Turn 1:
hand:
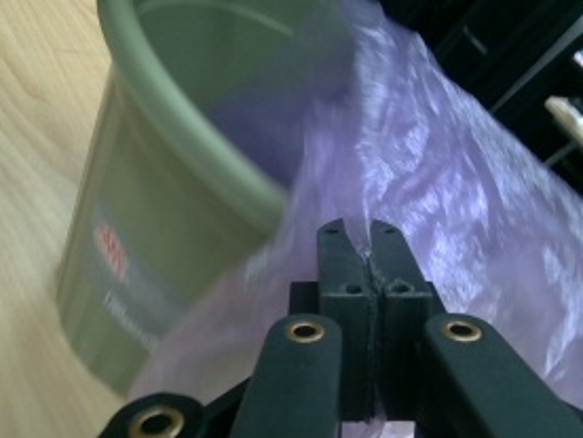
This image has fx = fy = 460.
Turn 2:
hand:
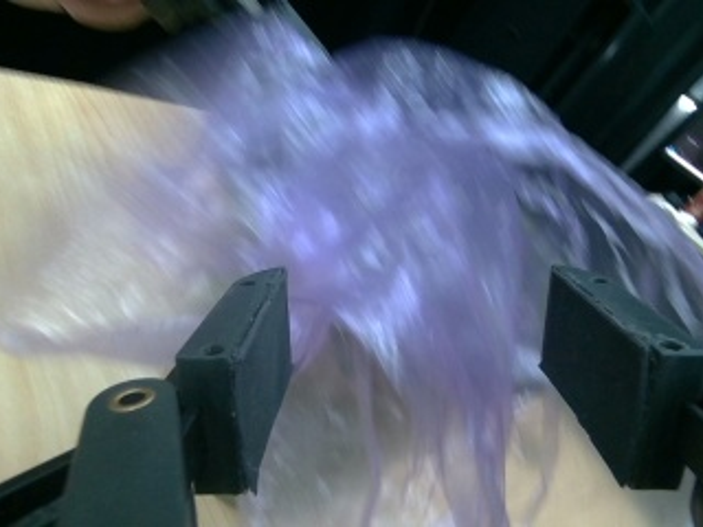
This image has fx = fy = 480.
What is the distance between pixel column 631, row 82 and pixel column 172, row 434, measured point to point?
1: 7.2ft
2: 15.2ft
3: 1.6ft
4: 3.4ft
1
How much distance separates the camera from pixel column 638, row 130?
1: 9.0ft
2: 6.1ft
2
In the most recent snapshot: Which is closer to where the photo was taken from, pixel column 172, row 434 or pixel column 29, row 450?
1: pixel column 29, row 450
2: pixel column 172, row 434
2
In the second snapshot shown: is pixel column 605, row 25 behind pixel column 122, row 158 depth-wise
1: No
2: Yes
2
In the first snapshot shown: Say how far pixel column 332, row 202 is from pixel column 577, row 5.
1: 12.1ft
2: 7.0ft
2
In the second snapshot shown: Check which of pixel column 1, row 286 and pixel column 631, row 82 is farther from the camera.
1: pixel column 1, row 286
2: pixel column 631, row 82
2
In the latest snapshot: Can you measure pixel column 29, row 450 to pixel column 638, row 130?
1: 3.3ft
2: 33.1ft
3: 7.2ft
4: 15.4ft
3
